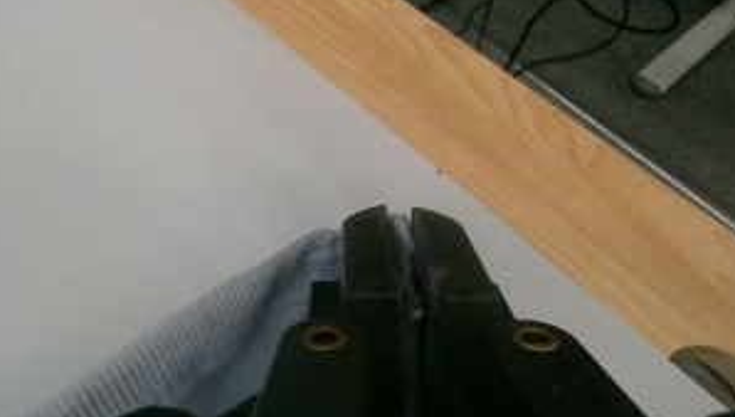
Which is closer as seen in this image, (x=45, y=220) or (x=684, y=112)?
(x=45, y=220)

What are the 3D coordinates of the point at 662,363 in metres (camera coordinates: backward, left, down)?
(-0.219, -0.119, 0.063)

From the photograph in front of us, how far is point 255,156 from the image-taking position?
0.25m

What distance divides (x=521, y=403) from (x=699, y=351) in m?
0.23

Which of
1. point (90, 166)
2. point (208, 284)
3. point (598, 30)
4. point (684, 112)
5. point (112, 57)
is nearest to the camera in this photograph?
point (208, 284)

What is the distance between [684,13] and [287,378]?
1636 mm

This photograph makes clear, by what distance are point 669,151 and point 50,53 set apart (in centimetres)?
118.0

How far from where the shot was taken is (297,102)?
268 millimetres

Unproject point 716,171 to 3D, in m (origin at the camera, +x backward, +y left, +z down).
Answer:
(-1.132, -0.716, -0.075)

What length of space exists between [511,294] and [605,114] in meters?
1.08

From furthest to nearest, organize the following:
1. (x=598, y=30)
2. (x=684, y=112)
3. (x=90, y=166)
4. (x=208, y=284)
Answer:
(x=598, y=30), (x=684, y=112), (x=90, y=166), (x=208, y=284)

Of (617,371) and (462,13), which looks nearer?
(617,371)

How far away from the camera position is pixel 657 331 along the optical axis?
0.811ft

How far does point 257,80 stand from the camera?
274 mm

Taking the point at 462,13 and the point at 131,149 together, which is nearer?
the point at 131,149

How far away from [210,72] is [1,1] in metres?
0.13

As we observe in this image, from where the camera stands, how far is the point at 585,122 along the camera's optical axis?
1.16 meters

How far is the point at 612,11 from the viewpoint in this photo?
1.37m

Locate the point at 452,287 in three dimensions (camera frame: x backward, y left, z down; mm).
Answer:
(-82, -13, 12)

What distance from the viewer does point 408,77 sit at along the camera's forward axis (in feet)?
1.03

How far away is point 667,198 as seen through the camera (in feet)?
0.94

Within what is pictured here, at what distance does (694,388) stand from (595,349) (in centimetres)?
4.0

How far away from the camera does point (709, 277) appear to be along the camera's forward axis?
266 mm
